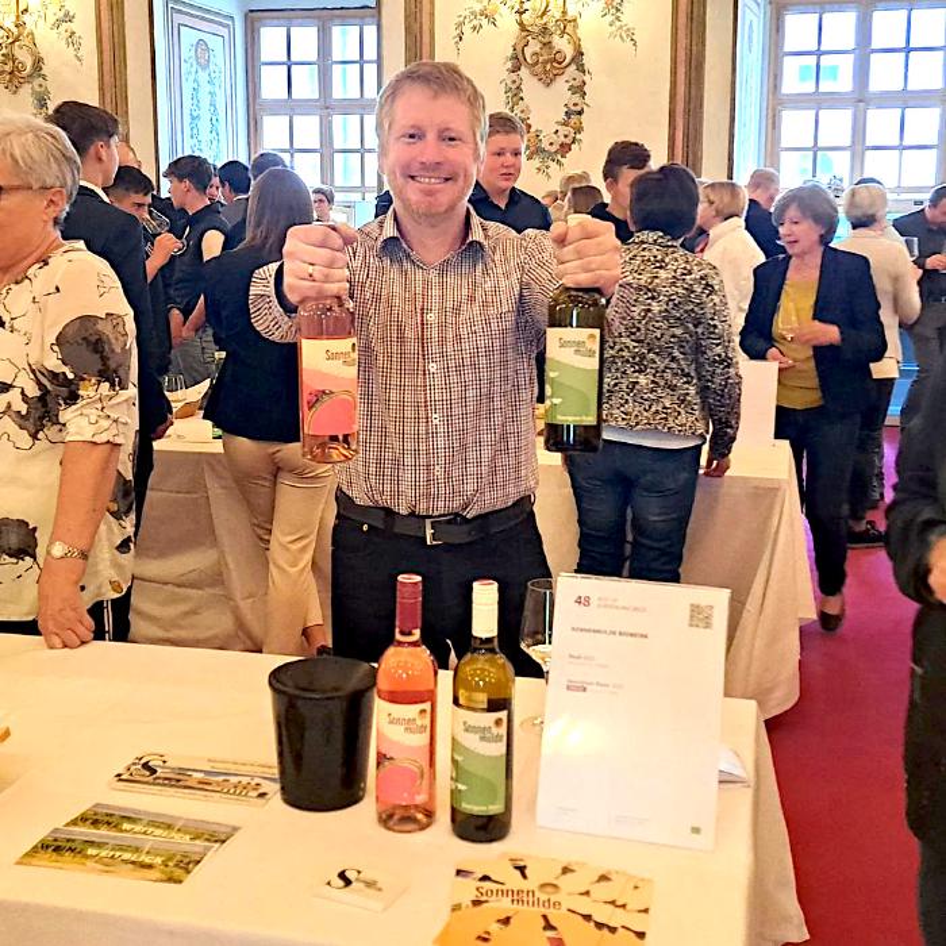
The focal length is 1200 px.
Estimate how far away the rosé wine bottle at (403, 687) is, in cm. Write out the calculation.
Edge pixels: (406, 574), (406, 832)
Real size ≈ 25.1 cm
Apparent size = 832 − 574 = 258 px
Depth = focal length × real size ÷ apparent size = 1200 × 25.1 ÷ 258 = 116.7 cm
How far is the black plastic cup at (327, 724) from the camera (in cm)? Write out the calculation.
Edge pixels: (321, 656), (321, 812)
Real size ≈ 16.1 cm
Apparent size = 812 − 656 = 156 px
Depth = focal length × real size ÷ apparent size = 1200 × 16.1 ÷ 156 = 123.8 cm
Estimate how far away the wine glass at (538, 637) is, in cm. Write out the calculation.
Edge pixels: (551, 579), (545, 683)
Real size ≈ 14.0 cm
Apparent size = √((551 − 545)² + (683 − 579)²) = 104 px
Depth = focal length × real size ÷ apparent size = 1200 × 14.0 ÷ 104 = 161.5 cm
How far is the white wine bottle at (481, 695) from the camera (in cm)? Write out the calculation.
Edge pixels: (484, 579), (479, 843)
Real size ≈ 25.3 cm
Apparent size = √((484 − 479)² + (843 − 579)²) = 264 px
Depth = focal length × real size ÷ apparent size = 1200 × 25.3 ÷ 264 = 115.0 cm
